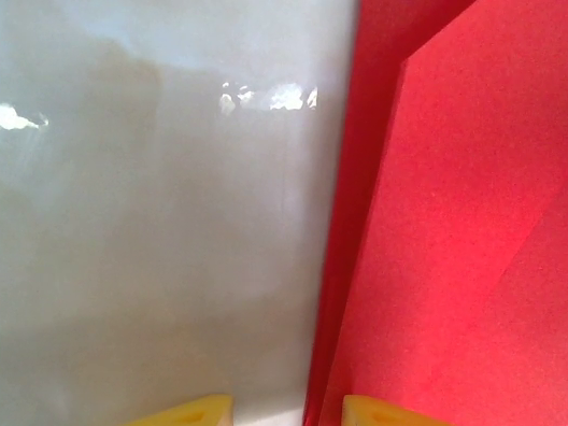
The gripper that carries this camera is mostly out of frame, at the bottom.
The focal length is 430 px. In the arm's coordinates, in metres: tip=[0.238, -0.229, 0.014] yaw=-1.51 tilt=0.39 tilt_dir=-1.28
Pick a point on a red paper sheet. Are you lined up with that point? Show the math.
Red paper sheet: at (491, 317)
Spot straight below the gripper: (284, 403)
Error right in the picture ~ 0.055 m
Error up in the picture ~ 0.014 m
Picture right, in the arm's axes = (cos(yaw), sin(yaw)) = (cos(-1.51), sin(-1.51)) = (0.061, -0.998)
Picture up, in the arm's axes = (-sin(yaw), cos(yaw)) = (0.998, 0.061)
Move = error right * picture right + error up * picture up = 0.055 * (0.061, -0.998) + 0.014 * (0.998, 0.061) = (0.017, -0.054) m
New position = tip + move = (0.238, -0.229) + (0.017, -0.054) = (0.255, -0.283) m
Distance to move = sqrt(0.017**2 + (-0.054)**2) = 0.057 m
Lined up (within 0.02 m)? 0.057 >= 0.02, so no
